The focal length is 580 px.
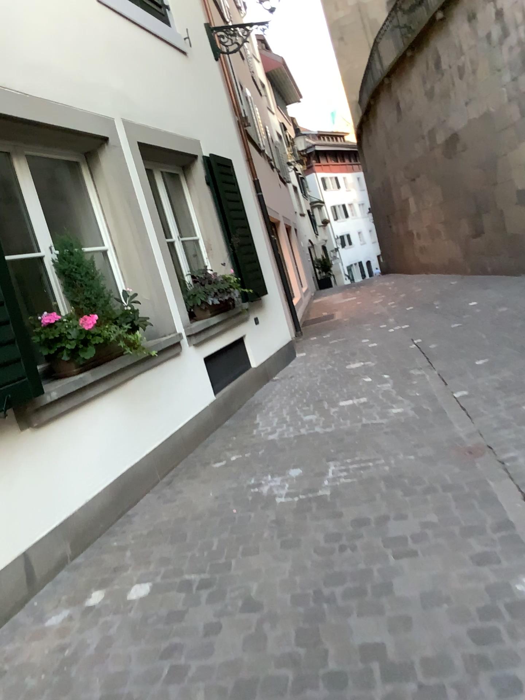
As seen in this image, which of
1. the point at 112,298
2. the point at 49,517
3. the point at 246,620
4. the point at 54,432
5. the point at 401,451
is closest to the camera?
the point at 246,620

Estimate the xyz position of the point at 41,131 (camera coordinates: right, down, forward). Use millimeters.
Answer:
(-1382, -1326, 3643)

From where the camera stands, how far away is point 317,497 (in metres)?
3.11

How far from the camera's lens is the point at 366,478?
3219mm

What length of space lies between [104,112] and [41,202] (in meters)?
0.80

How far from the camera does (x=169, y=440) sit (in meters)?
4.12

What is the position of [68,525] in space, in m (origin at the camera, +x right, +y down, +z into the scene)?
(-0.98, 0.93, 2.95)

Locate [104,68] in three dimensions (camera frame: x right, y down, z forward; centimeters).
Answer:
(-118, -206, 436)

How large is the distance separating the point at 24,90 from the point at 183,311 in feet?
6.51

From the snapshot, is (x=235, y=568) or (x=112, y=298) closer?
(x=235, y=568)

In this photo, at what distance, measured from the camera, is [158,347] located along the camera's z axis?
439 centimetres

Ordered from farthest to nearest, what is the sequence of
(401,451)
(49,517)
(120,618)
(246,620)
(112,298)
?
(112,298)
(401,451)
(49,517)
(120,618)
(246,620)

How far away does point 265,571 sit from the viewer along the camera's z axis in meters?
2.49

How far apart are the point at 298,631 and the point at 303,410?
2.90 metres

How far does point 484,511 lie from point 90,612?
177cm

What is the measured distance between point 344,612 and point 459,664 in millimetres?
464

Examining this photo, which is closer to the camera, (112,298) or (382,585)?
(382,585)

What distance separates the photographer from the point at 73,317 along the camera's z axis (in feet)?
11.6

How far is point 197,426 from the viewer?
15.0 feet

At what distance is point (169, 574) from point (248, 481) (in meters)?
1.00

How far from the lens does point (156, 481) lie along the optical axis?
3.87 meters

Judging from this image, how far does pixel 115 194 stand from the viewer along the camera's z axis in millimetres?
4316
